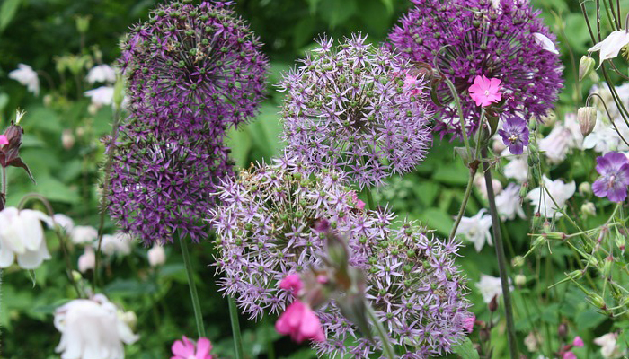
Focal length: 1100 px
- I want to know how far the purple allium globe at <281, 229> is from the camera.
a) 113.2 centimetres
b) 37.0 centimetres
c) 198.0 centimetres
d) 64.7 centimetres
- d
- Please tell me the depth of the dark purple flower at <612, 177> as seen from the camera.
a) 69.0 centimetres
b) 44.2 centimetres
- a
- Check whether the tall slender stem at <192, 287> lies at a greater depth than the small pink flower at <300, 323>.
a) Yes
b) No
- a
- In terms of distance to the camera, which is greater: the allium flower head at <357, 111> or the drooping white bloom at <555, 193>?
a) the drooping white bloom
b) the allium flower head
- a
